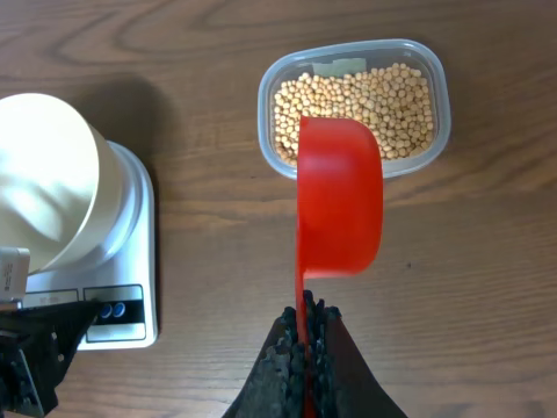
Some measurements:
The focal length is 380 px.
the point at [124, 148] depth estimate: 17 inches.
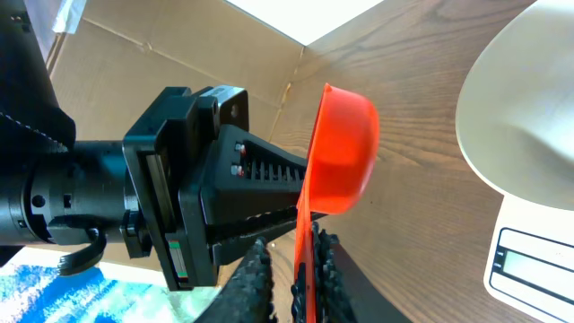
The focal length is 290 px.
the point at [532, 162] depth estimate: 9 inches.
